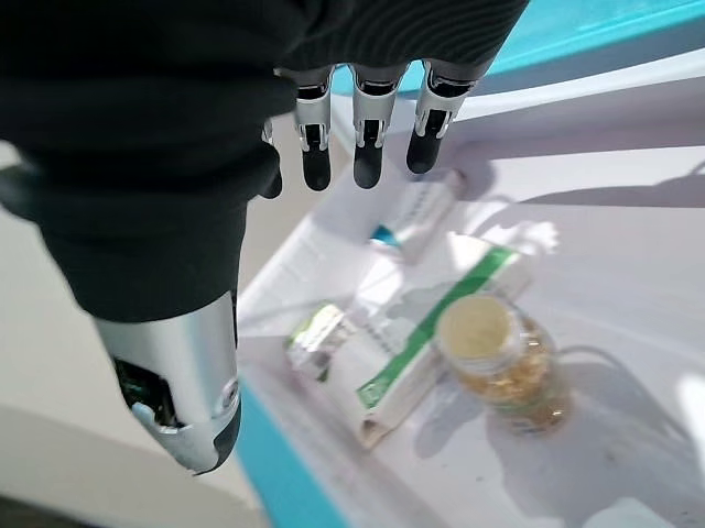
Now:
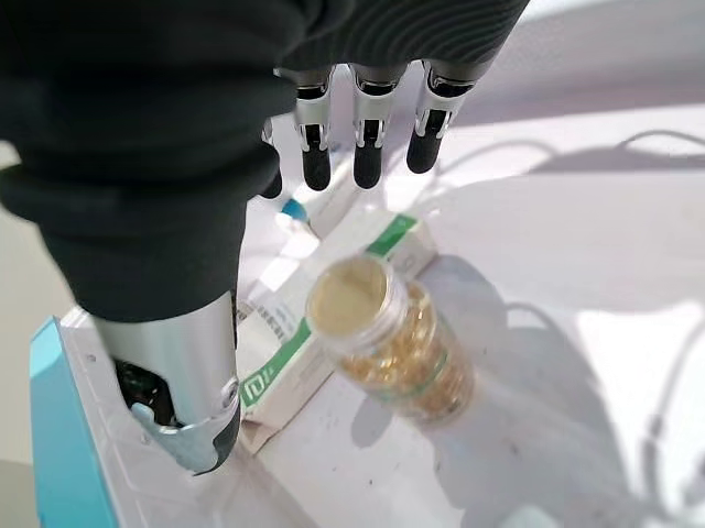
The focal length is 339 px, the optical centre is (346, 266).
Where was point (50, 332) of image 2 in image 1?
hidden
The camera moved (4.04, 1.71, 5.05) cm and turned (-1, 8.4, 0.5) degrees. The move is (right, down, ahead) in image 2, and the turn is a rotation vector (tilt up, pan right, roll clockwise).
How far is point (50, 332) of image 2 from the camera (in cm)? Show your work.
Same point in image 1: hidden, so can't triangulate
Depth ≈ 22.0 cm
